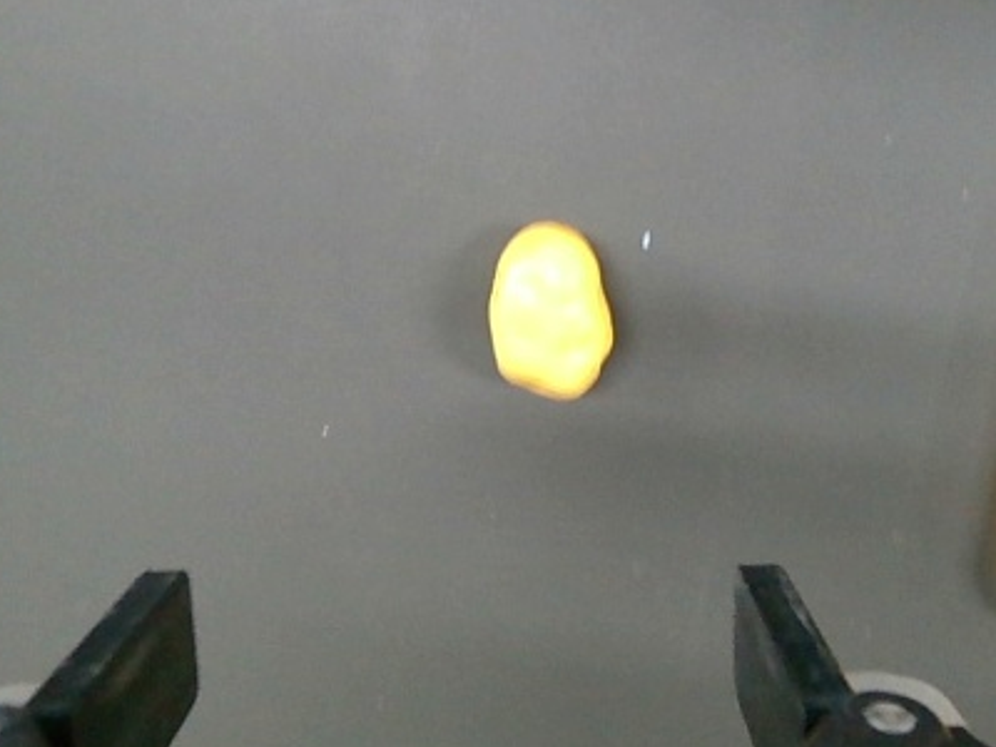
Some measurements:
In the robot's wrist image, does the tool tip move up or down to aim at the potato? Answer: Up, in its own frame.
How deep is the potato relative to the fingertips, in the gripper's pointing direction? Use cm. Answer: Something like 34.4cm.
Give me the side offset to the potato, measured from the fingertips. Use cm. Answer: I'd say 2.2cm right.
